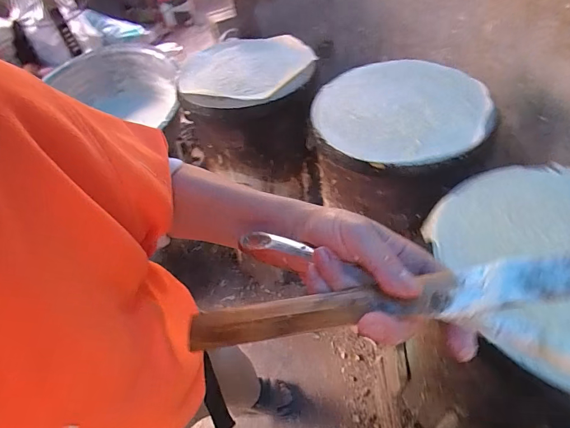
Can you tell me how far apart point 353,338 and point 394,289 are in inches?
46.79

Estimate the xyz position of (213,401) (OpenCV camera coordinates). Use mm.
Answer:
(-106, 276, 544)

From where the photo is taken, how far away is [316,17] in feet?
4.570

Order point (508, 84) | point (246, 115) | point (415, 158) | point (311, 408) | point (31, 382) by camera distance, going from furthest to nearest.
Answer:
1. point (311, 408)
2. point (508, 84)
3. point (246, 115)
4. point (415, 158)
5. point (31, 382)

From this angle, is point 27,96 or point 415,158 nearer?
point 27,96

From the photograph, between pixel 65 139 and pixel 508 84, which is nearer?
pixel 65 139

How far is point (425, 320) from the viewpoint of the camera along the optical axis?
0.697ft

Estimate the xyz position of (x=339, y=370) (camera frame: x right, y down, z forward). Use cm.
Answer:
(18.8, 53.9, 127.1)

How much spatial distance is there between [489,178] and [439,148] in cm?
10.8

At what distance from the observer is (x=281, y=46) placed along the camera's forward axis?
41.97 inches

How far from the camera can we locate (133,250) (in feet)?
0.837

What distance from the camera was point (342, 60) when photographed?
1.506 m

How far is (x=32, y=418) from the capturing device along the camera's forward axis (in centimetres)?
17.9

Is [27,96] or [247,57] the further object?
[247,57]

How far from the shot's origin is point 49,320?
18.5cm

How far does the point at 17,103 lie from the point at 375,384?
128.5 centimetres

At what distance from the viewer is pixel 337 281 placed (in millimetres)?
233

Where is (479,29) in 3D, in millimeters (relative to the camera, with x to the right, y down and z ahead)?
(601, -570, 1143)

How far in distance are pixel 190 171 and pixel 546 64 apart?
0.939m

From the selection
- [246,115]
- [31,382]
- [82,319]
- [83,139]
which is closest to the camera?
[31,382]

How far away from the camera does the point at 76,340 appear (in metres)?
0.201

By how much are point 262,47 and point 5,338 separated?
3.522 ft

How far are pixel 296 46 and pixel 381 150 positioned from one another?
1.614 feet
